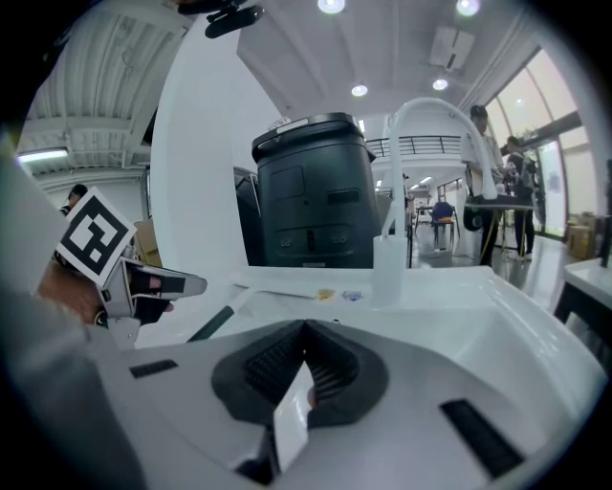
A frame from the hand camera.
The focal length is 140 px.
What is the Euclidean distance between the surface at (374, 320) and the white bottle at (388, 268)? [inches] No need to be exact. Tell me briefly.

Between the surface at (374, 320) and the white bottle at (388, 268), the distance is 4 inches.

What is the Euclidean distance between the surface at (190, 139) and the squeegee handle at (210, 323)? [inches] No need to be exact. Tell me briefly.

Between the surface at (190, 139) and the squeegee handle at (210, 323), the distance is 19 inches.

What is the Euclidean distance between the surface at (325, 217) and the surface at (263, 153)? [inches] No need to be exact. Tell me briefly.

Between the surface at (325, 217) and the surface at (263, 153), the distance is 16 inches.

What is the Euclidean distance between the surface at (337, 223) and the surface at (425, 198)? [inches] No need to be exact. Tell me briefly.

Between the surface at (337, 223) and the surface at (425, 198), the distance is 244 inches.

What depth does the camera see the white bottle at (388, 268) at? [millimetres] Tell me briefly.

The estimated depth of the white bottle at (388, 268) from the camera is 215 millimetres.

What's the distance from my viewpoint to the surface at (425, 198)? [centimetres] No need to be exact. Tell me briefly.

The surface at (425, 198) is at a depth of 451 centimetres.

